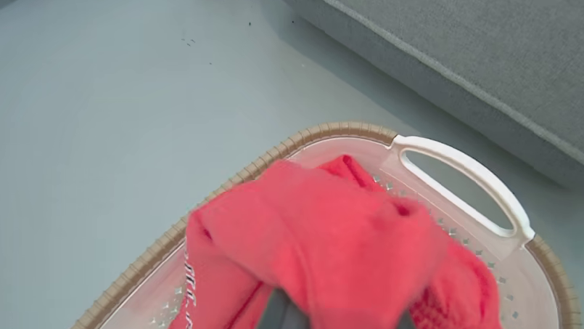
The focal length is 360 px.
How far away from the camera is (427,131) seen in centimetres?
44.2

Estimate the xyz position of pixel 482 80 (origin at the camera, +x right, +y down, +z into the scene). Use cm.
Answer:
(17.9, -7.8, 32.0)

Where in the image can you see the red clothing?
(326,256)

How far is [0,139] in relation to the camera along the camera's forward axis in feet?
1.542

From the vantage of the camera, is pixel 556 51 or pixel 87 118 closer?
pixel 556 51

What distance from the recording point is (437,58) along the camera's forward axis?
340 mm

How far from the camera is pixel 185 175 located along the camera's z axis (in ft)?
1.423

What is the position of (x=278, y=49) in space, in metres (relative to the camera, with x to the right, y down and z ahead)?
(-0.016, -0.165, 0.526)

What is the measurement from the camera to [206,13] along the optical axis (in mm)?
567

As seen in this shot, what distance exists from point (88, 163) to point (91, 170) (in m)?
0.012

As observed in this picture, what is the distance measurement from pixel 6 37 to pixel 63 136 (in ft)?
0.734

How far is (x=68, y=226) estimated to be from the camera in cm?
40.9

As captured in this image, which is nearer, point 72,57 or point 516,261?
point 516,261

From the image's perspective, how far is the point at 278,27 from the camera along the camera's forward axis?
1.797 ft

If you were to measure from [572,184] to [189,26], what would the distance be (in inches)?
21.28

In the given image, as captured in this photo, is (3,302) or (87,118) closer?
(3,302)

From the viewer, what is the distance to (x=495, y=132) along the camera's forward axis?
0.362m

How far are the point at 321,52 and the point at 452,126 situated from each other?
0.211 meters

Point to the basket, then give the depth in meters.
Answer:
(513, 299), 0.246 meters
